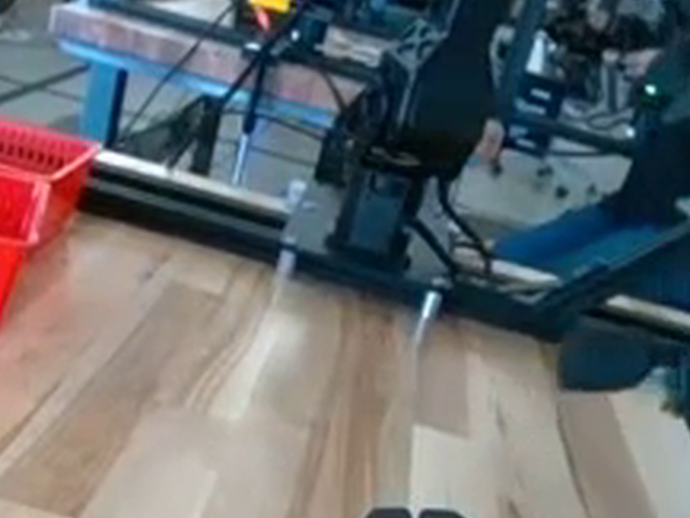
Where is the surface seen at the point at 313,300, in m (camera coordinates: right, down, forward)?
(-0.022, 0.030, 0.713)

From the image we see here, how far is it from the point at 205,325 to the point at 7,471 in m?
0.216

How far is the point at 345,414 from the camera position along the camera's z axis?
548 mm

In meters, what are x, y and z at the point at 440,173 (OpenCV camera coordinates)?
(0.067, -0.059, 0.742)

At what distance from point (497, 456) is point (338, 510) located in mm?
129

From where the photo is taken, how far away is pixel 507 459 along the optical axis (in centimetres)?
54.8

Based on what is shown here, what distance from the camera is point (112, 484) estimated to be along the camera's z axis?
1.394ft

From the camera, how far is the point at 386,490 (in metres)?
0.478

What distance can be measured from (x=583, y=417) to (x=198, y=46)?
4.425ft

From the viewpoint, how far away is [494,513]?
48.5cm

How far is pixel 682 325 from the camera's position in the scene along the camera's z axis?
79.8 centimetres

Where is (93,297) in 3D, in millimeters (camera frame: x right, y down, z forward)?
(-149, 24, 615)

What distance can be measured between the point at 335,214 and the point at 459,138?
10.7cm

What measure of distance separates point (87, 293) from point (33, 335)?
0.251ft

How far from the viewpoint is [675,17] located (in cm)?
50.2

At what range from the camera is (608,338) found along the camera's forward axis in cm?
44.1

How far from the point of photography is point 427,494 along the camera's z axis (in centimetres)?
48.5
